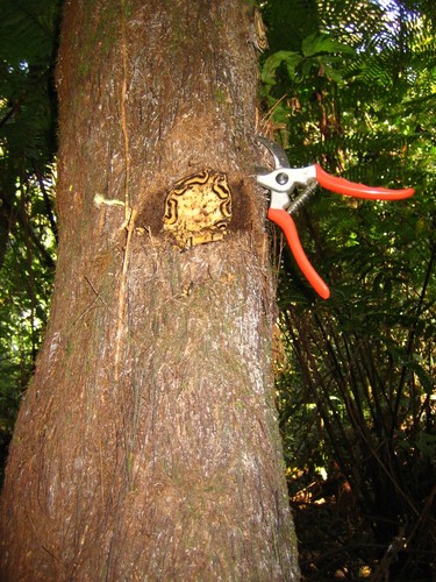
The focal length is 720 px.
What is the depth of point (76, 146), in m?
0.838
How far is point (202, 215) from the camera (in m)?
0.783
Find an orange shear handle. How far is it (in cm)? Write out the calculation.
Position in the image: (359, 187)
Edge pixels: (316, 178), (408, 197)
Size in the image = sqrt((408 - 316)**2 + (197 - 178)**2) = 94 px
True size ~ 12.2 cm
Distance from the camera = focal length * true size / size in the image = 720 * 12.2 / 94 = 93.4 cm
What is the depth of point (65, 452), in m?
0.758
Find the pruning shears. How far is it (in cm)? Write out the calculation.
Position in the image: (309, 184)
Edge pixels: (257, 139), (401, 199)
Size in the image = sqrt((401 - 257)**2 + (199 - 139)**2) = 156 px
True size ~ 19.7 cm
Distance from the camera = focal length * true size / size in the image = 720 * 19.7 / 156 = 90.9 cm
